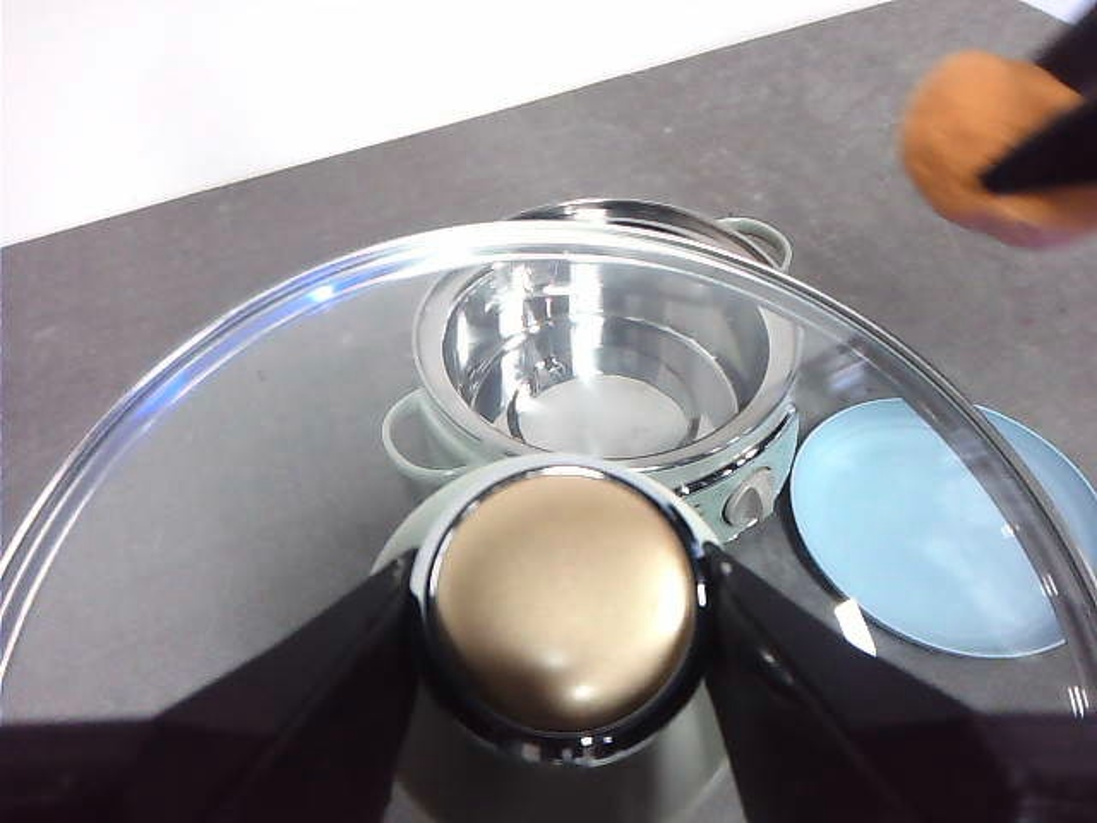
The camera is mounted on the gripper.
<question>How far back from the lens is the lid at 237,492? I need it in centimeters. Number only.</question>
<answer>56.7</answer>
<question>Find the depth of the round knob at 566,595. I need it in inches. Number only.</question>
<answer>4.1</answer>
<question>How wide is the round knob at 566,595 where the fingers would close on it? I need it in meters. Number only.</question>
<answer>0.036</answer>
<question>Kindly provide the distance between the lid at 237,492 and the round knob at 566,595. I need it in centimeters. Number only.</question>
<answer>51.9</answer>
